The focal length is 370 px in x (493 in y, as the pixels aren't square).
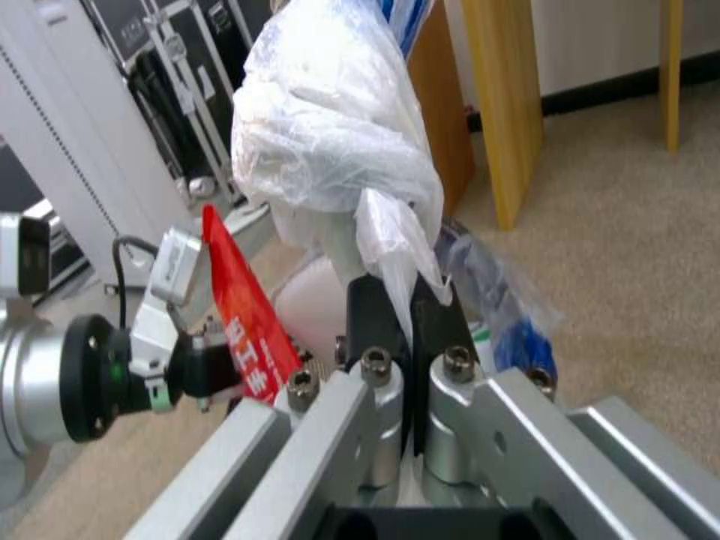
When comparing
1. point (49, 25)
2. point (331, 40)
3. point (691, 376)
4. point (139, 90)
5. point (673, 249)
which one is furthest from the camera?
point (139, 90)

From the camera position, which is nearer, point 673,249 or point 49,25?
point 673,249

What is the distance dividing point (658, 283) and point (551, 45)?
2.261 ft

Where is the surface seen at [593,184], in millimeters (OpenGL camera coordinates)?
(527, 152, -821)

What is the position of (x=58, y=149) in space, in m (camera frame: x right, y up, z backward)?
(-1.080, 0.333, -1.299)

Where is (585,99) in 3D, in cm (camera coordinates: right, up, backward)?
(65.1, 37.8, -105.0)

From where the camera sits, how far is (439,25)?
0.945m

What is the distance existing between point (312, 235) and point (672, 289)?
0.673 metres

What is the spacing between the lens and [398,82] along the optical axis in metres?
0.116

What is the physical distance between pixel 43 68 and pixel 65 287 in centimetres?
151.7

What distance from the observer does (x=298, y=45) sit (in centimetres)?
11.2

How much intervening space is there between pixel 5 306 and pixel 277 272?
3.236 feet

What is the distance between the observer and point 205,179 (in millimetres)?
2360

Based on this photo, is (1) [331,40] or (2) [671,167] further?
(2) [671,167]

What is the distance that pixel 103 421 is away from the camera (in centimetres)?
24.7

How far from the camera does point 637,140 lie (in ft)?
2.812

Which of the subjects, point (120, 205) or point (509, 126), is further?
point (120, 205)

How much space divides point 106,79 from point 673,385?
69.86 inches

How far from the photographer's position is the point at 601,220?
73.8 cm

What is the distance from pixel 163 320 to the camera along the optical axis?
0.259 metres

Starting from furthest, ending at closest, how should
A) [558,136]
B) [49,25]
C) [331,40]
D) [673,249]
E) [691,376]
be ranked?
[49,25], [558,136], [673,249], [691,376], [331,40]

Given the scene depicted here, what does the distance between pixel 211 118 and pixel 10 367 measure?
176.1 centimetres

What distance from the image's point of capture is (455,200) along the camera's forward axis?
1.006 m
